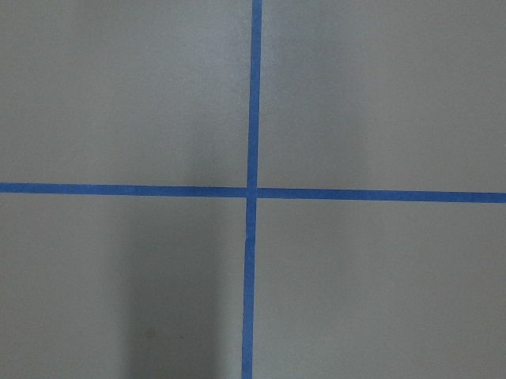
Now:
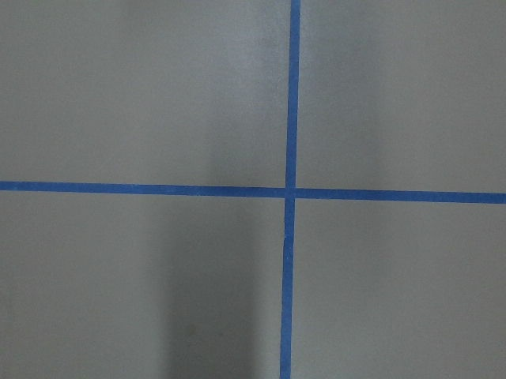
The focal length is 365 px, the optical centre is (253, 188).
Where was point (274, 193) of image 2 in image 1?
[236, 193]
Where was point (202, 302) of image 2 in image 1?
[162, 304]
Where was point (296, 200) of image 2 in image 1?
[258, 199]
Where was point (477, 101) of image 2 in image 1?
[434, 102]
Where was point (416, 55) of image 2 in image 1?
[375, 56]
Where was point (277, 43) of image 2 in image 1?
[238, 42]
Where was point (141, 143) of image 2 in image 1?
[98, 142]
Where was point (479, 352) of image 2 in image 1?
[436, 347]
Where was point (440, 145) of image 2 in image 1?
[399, 145]
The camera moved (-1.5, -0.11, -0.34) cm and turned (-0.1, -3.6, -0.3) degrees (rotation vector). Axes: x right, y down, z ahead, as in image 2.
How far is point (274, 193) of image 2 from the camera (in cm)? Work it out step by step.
Same point in image 1: (236, 193)
Lens distortion: small
Without the rotation = (236, 193) rotated by (0.1, 3.6, 0.3) degrees = (259, 192)
Shift in x = 259 - 274 = -15 px
Pixels from centre = 259 - 253 = 6 px
Depth = (focal length × move right - pixels from centre × move ahead) / shift = (365 × (-1.5) - 6 × (-0.34)) / (-15) = (-547.5 - (-2.04)) / (-15) = -545.46 / (-15) = 36.4 cm
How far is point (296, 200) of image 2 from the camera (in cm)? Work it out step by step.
Same point in image 1: (258, 199)
Lens distortion: small
Without the rotation = (258, 199) rotated by (0.1, 3.6, 0.3) degrees = (281, 198)
Shift in x = 281 - 296 = -15 px
Pixels from centre = 281 - 253 = 28 px
Depth = (focal length × move right - pixels from centre × move ahead) / shift = (365 × (-1.5) - 28 × (-0.34)) / (-15) = (-547.5 - (-9.52)) / (-15) = -537.98 / (-15) = 35.9 cm
